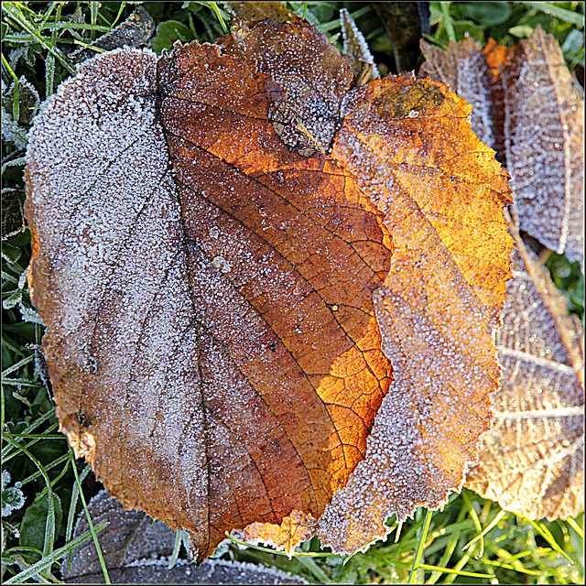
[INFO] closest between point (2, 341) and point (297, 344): point (297, 344)
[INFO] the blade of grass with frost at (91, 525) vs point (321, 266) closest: point (321, 266)
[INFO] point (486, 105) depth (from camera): 14.9 centimetres
